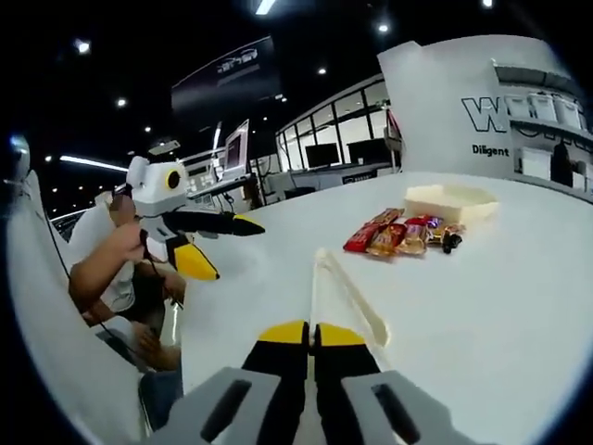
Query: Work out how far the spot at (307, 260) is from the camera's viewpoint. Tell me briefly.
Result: I'd say 25.3 cm.
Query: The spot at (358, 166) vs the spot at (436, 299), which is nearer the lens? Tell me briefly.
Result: The spot at (436, 299) is nearer.
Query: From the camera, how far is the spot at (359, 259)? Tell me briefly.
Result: Its depth is about 22.9 cm.
